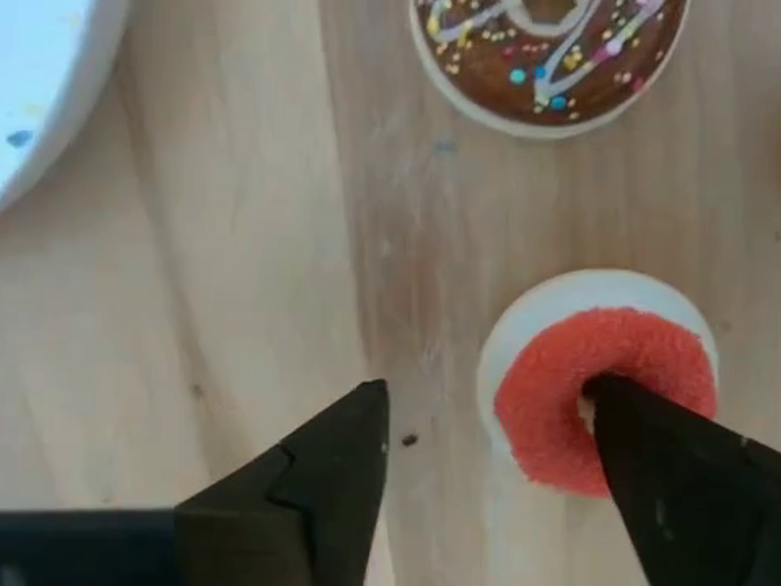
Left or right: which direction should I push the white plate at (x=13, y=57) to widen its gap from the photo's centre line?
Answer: left
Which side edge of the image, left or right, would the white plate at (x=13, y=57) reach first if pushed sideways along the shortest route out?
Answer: left
